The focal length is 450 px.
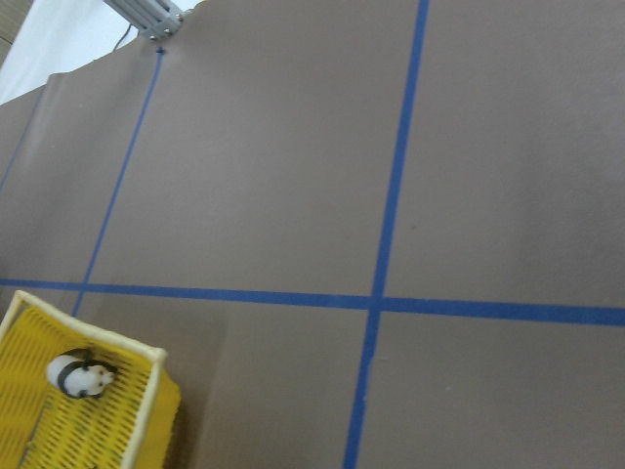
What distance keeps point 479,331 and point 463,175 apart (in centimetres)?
11.4

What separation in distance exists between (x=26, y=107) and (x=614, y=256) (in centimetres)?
100.0

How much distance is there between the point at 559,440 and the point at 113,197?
54.2 centimetres

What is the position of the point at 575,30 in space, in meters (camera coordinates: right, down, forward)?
(0.189, -0.145, 0.322)

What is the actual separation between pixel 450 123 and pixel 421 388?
0.199 m

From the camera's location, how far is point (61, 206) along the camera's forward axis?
655 millimetres

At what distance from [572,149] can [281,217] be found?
0.771 feet

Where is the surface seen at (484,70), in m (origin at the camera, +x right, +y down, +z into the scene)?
(0.135, -0.127, 0.352)

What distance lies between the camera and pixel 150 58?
2.190 ft

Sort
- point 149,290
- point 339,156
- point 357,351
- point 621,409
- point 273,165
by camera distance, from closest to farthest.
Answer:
point 621,409 < point 357,351 < point 339,156 < point 273,165 < point 149,290

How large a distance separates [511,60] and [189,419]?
387 mm

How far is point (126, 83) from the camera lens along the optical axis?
682mm

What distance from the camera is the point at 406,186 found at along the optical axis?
13.94 inches

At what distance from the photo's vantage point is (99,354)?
47.1cm

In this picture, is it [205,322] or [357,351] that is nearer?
[357,351]

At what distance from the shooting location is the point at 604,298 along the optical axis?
25.7 cm

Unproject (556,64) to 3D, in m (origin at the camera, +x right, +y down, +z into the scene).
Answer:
(0.174, -0.120, 0.322)

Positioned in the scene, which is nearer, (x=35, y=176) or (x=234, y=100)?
(x=234, y=100)

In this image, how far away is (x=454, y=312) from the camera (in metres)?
0.300

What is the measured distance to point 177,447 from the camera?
1.233ft

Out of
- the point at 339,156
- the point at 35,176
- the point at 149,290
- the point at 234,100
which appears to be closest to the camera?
the point at 339,156

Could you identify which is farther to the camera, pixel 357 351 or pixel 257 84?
pixel 257 84

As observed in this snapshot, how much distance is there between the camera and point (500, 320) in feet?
0.929
